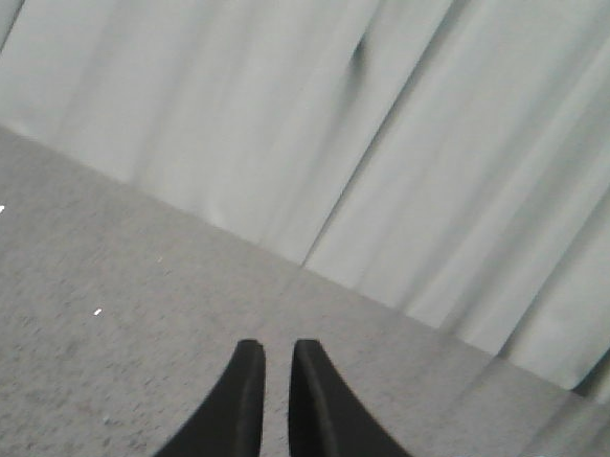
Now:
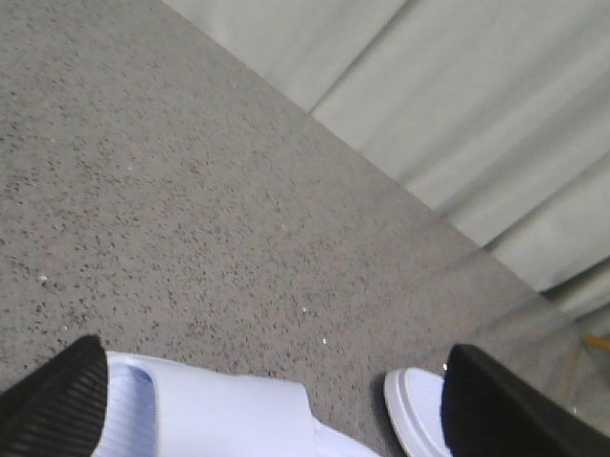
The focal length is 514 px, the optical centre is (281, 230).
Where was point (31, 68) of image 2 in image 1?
[75, 263]
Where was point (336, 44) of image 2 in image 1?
[310, 204]
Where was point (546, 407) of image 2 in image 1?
on the gripper
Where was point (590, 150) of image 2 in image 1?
[556, 243]
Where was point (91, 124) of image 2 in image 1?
[126, 296]
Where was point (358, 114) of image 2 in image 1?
[344, 256]
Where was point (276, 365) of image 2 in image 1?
out of view
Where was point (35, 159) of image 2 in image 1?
[88, 327]
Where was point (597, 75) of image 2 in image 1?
[533, 181]
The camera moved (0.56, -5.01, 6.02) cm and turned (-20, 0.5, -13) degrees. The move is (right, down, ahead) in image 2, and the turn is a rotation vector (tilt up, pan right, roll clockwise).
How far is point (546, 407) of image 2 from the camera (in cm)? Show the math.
In image 1: it moves with the camera, so can't triangulate
Depth ≈ 8.8 cm
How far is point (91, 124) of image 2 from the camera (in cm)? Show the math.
In image 1: (126, 296)
Lens distortion: small
Without the rotation = (126, 296) rotated by (20, -0.5, 13) degrees = (126, 77)
Disparity in y = 77 - 124 = -47 px
Pixels from centre = 77 - 230 = -153 px
Depth = (focal length × move down - pixels from centre × move ahead) / disparity = (514 × (-5.01) - (-153) × 6.02) / (-47) = (-2575.14 - (-921.06)) / (-47) = -1654.08 / (-47) = 35.2 cm
